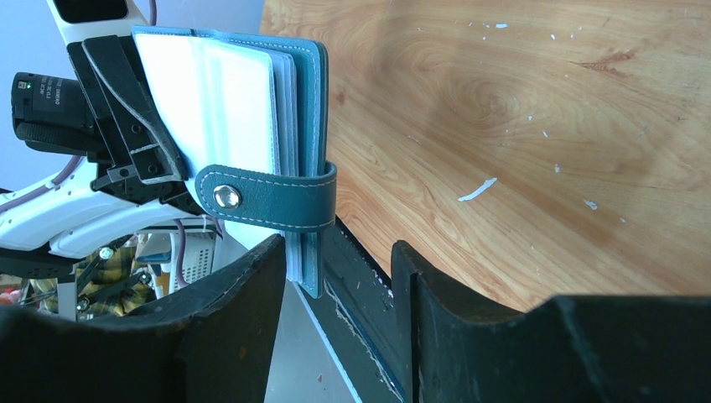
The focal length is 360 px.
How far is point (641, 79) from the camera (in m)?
0.17
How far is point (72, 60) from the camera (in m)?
0.24
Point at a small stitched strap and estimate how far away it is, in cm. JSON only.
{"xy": [288, 203], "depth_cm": 13.9}
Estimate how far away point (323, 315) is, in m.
0.41
